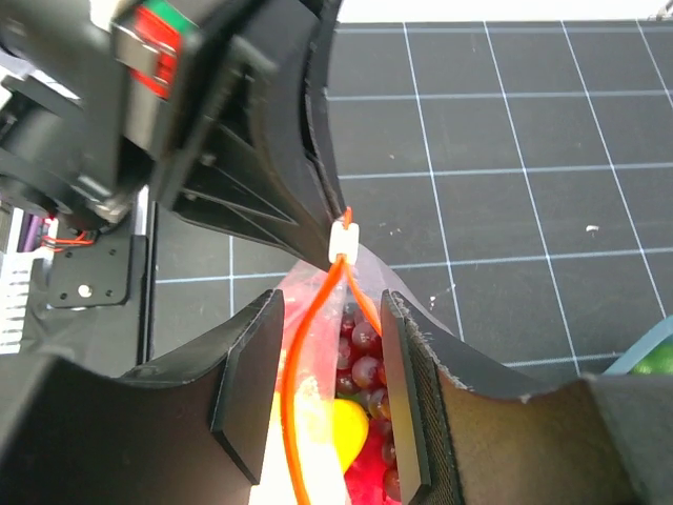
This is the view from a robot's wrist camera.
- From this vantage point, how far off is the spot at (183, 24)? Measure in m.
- 0.077 m
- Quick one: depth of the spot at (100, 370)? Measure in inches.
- 14.2 in
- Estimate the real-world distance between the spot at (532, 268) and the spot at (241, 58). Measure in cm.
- 40.7 cm
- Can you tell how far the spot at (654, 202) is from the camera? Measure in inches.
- 18.1 in
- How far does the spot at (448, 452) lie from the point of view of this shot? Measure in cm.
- 6.4 cm
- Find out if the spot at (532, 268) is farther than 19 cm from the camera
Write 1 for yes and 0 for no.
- 1
